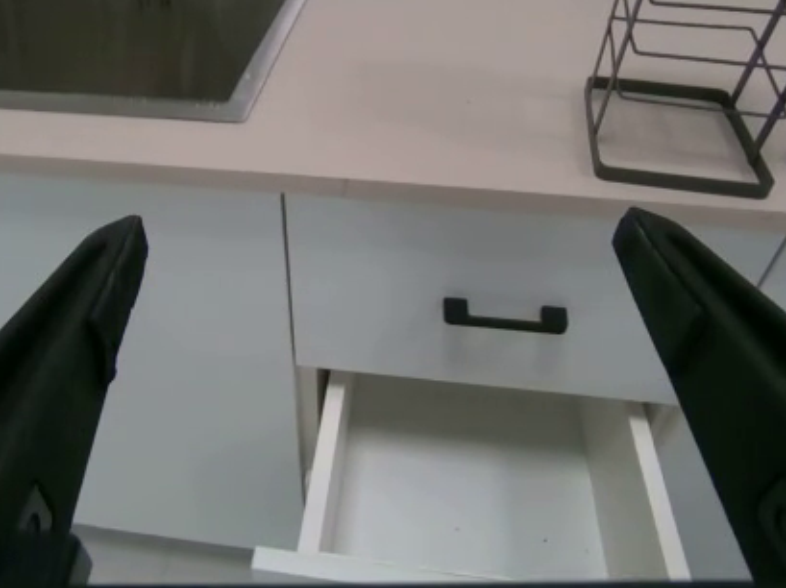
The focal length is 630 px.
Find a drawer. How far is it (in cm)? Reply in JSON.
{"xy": [481, 483], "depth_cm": 69.9}
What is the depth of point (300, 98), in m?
0.526
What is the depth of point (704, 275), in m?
0.107
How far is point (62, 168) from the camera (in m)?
0.459
